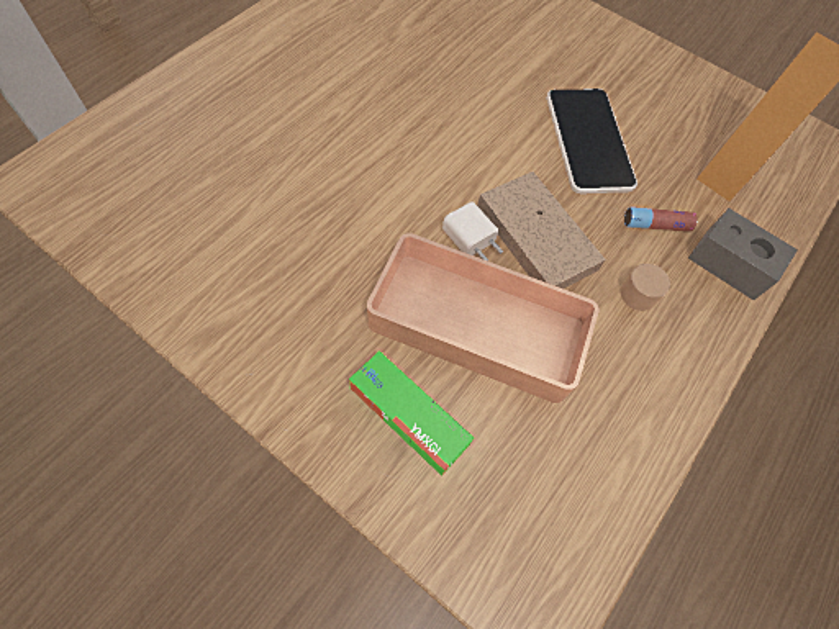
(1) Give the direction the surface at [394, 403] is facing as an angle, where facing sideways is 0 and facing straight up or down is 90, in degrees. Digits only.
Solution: 90
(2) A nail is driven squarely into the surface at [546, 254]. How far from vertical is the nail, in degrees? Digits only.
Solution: 0
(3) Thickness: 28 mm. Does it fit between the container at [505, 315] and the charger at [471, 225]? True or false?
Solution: false
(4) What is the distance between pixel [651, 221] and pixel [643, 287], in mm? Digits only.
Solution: 94
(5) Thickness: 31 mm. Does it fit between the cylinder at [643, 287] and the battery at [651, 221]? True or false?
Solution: true
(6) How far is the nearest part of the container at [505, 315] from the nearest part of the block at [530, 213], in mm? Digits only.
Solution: 8
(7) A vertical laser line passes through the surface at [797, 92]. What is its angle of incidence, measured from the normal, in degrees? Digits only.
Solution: 73
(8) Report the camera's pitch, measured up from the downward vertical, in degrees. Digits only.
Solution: 27
